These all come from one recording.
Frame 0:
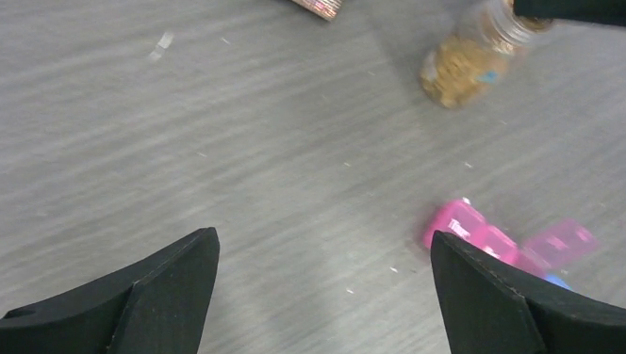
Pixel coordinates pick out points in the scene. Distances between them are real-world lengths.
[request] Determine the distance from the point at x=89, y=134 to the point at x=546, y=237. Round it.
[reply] Approximately 12 inches
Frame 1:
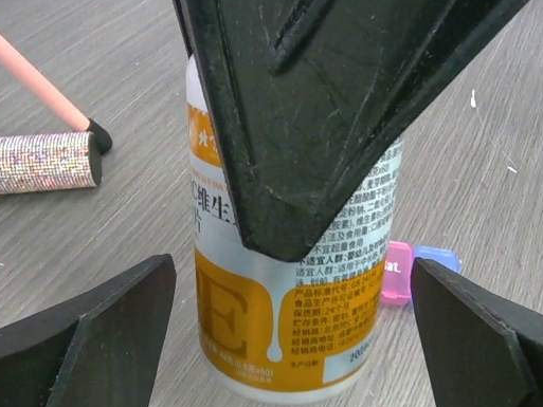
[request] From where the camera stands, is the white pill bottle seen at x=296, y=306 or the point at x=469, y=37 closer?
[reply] The point at x=469, y=37
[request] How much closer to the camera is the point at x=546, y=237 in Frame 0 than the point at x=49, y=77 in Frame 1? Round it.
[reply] 6 inches
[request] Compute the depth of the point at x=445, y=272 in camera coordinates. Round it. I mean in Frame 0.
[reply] Approximately 5 inches
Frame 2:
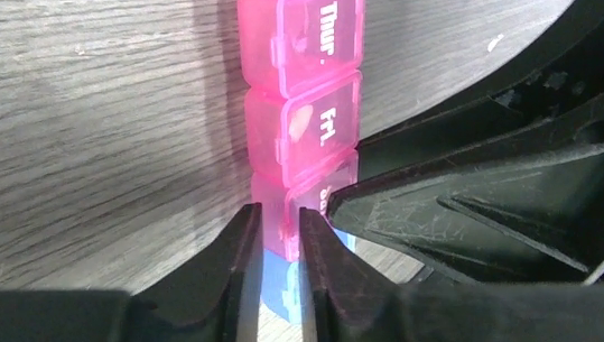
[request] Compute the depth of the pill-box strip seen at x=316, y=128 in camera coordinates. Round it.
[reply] Approximately 6 inches
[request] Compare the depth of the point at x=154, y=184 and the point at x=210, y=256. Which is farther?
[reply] The point at x=154, y=184
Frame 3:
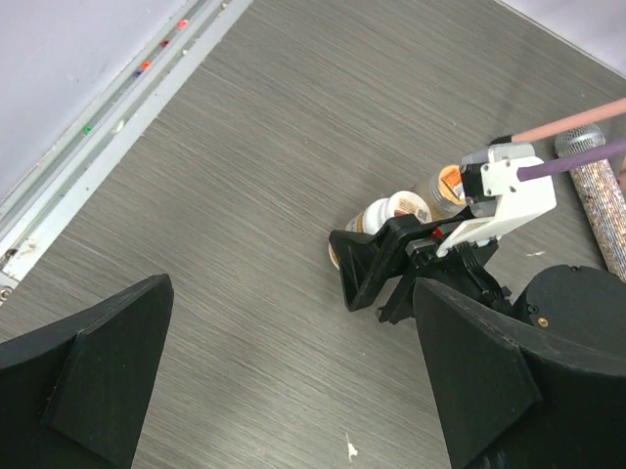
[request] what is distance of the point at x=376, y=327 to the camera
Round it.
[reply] Approximately 16 inches
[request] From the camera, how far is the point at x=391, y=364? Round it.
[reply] Approximately 16 inches
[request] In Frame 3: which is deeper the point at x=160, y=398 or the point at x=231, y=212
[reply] The point at x=231, y=212
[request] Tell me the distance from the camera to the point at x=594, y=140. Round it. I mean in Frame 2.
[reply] Approximately 5 inches
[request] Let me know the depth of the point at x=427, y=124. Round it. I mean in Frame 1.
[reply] Approximately 16 inches
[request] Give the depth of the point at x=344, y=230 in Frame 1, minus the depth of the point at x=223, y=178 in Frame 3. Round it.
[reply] -13 inches
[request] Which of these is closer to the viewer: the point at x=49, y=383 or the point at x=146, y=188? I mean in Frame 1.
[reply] The point at x=49, y=383
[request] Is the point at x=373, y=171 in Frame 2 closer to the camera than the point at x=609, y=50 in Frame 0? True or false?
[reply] True
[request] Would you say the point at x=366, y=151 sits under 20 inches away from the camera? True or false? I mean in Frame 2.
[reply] True
